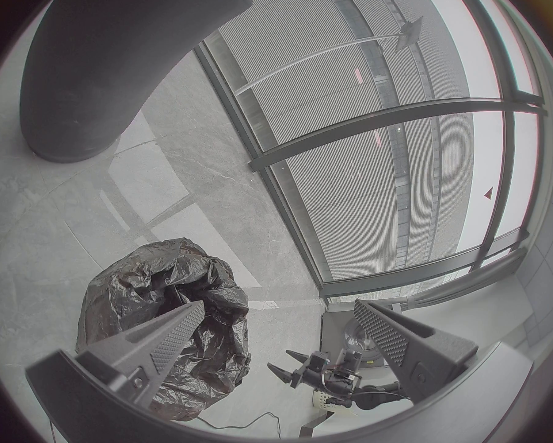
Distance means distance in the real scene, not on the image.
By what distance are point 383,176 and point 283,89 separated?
800mm

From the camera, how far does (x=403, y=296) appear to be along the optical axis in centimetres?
136.5

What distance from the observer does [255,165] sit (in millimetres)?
909

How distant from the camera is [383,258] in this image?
1261mm

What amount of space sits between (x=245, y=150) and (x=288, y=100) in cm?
38.6

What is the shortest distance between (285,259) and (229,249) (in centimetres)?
51.9

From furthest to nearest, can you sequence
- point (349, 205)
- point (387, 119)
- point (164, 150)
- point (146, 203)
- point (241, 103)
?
1. point (349, 205)
2. point (241, 103)
3. point (387, 119)
4. point (164, 150)
5. point (146, 203)

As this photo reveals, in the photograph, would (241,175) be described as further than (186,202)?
Yes

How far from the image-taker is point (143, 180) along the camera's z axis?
354 millimetres

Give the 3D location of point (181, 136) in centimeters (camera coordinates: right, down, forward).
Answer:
(-35.4, -31.5, 49.4)

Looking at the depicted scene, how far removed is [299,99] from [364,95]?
0.357 metres

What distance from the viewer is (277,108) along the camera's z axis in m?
0.800

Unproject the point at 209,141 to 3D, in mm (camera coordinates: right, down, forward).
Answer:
(-299, -358, 634)

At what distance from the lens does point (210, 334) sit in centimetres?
21.2

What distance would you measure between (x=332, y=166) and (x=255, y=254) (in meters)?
0.689

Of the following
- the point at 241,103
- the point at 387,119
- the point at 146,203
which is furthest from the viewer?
the point at 241,103

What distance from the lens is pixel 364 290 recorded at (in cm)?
137.1

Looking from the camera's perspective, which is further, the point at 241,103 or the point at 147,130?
the point at 241,103

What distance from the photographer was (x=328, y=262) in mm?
1438

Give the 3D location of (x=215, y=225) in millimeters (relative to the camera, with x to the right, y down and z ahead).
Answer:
(-228, 16, 576)

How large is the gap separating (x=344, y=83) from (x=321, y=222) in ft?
3.037

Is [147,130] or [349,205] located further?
[349,205]

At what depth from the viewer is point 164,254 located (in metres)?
0.168
